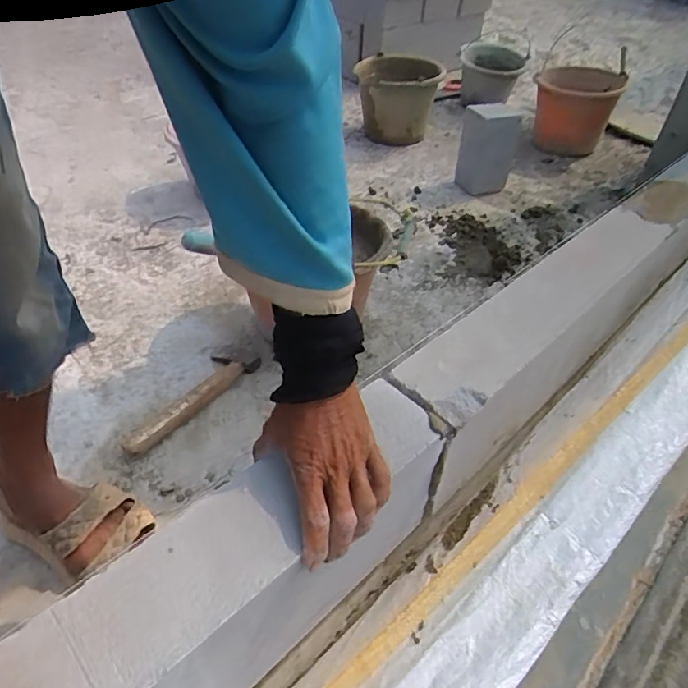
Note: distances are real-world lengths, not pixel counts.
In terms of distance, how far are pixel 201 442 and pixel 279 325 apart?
412mm

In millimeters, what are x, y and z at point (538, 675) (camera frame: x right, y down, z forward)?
(359, 613, 967)

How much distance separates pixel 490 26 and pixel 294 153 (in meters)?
2.621

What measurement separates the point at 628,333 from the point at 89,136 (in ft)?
4.800

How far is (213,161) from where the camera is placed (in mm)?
370

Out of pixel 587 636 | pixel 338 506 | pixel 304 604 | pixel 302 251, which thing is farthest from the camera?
pixel 587 636

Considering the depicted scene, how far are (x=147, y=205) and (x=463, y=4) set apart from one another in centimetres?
145.5

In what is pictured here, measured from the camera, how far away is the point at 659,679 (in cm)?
98.9

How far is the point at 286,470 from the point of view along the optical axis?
464 millimetres

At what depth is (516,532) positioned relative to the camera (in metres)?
0.594

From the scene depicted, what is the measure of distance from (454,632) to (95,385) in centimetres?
66.5

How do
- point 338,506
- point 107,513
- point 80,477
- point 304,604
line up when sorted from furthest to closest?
point 80,477 → point 107,513 → point 304,604 → point 338,506

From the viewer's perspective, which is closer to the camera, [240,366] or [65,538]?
[65,538]

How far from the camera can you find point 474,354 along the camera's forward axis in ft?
2.003

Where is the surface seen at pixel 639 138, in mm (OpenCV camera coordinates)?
(905, -629, 1599)

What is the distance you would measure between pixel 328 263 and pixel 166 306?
27.91 inches

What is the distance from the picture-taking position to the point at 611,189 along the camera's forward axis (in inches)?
56.60

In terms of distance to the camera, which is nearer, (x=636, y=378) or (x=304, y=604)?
(x=304, y=604)

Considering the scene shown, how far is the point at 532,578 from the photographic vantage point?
21.67 inches

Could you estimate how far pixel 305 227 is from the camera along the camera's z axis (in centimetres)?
38.0

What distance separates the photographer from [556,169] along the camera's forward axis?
1.531m

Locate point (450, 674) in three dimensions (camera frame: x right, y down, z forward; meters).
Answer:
(0.102, 0.316, 0.499)

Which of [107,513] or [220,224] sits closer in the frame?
[220,224]
